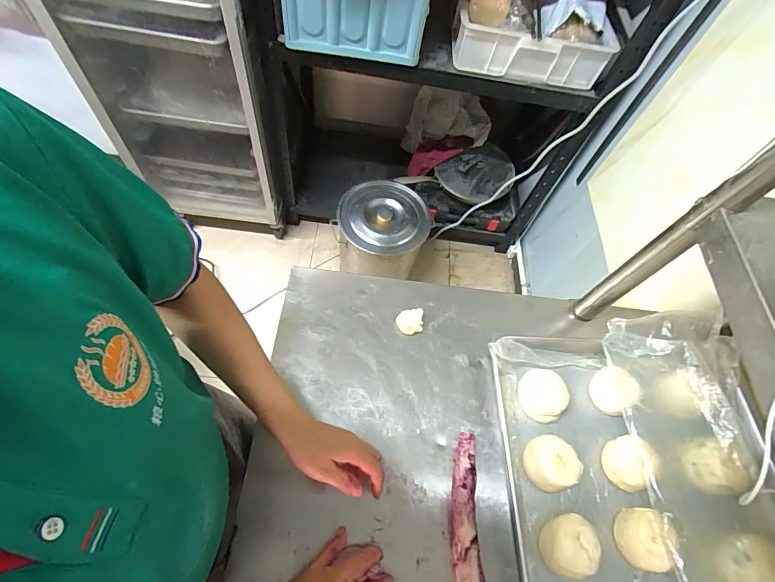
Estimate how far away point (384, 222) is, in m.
1.303
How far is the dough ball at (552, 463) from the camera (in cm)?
53.6
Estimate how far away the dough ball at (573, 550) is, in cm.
49.1
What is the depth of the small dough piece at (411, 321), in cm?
63.4
